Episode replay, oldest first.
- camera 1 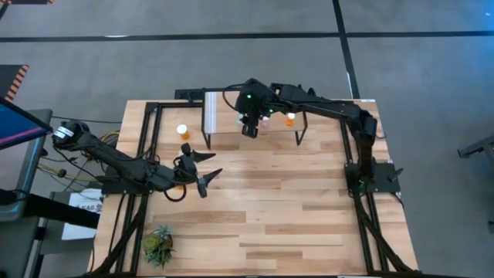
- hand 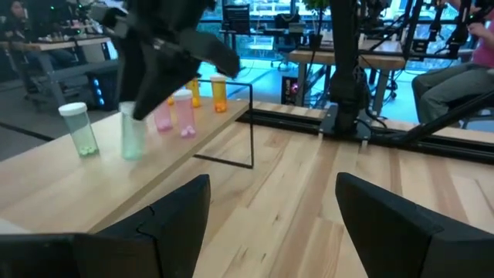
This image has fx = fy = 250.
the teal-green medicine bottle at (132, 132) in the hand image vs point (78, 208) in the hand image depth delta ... 1.8 inches
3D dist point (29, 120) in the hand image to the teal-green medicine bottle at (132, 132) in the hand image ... 140.0 inches
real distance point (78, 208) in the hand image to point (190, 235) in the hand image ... 7.7 inches
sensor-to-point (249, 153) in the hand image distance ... 23.3 inches
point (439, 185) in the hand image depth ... 18.7 inches
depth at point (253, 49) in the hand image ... 168.1 inches
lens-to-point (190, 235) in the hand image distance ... 3.2 inches
